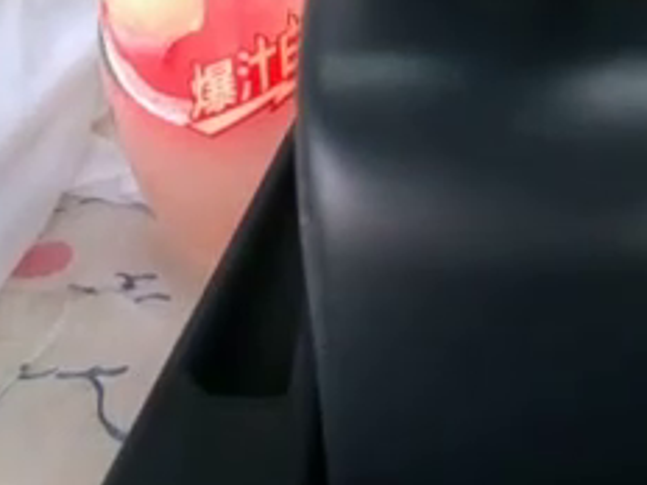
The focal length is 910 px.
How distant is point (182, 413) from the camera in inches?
3.17

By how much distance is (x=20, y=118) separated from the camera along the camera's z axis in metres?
0.195

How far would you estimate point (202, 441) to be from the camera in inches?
3.08

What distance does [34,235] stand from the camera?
18.3 centimetres

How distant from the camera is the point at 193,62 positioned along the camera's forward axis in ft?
0.489

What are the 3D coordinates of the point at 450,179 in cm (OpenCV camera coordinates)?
(0.8, -0.4, 5.8)

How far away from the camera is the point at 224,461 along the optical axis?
2.98 inches

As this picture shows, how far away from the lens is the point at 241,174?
16.2 cm

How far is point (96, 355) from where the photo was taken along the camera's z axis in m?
0.156

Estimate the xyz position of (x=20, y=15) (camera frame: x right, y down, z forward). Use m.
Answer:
(-0.065, -0.050, 0.204)

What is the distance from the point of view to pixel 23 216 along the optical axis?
0.185m
